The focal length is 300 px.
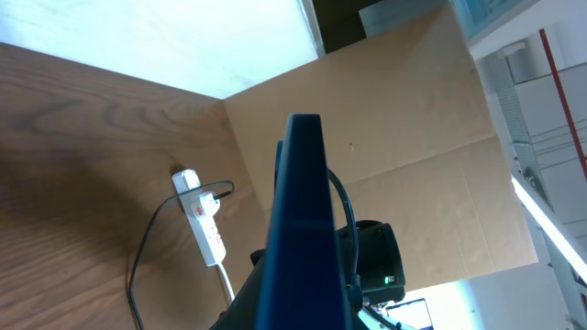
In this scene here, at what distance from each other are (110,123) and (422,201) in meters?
0.865

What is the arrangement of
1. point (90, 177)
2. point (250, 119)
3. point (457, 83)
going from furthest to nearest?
point (250, 119) → point (457, 83) → point (90, 177)

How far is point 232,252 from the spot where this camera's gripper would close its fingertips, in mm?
700

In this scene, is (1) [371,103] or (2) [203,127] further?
(1) [371,103]

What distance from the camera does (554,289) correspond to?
3.036m

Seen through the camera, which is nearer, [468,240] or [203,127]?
[203,127]

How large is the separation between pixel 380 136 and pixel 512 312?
343.6 centimetres

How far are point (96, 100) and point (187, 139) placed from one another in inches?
9.91

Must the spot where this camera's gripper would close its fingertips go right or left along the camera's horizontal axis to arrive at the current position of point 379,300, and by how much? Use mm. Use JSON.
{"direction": "right", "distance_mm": 77}

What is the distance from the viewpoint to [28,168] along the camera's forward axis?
1.138 ft

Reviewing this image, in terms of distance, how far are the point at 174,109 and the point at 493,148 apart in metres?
0.906

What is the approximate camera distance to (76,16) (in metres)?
0.371

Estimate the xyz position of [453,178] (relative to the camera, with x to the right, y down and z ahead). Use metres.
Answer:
(0.490, 0.040, 0.922)

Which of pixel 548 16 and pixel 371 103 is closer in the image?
pixel 371 103

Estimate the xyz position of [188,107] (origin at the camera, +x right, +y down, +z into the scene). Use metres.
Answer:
(-0.283, -0.153, 0.783)

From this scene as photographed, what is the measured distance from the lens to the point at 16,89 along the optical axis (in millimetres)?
365

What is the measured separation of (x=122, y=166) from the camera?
1.609ft

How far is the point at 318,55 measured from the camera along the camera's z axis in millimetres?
932

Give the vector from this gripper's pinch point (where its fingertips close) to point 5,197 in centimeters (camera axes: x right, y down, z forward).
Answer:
(-30.9, 0.1, 22.0)

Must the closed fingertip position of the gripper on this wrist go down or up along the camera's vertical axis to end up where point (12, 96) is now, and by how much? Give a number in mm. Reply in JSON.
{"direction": "up", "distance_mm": 117}

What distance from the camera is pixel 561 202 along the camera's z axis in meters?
2.651

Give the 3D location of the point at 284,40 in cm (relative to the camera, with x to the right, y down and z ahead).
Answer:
(-2.6, -29.4, 70.1)

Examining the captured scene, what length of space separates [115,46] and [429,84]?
2.693ft

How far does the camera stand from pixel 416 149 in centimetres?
93.5

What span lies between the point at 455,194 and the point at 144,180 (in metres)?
0.867

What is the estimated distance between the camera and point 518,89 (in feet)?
8.638

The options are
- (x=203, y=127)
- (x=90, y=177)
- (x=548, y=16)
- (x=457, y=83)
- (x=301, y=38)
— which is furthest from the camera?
(x=548, y=16)
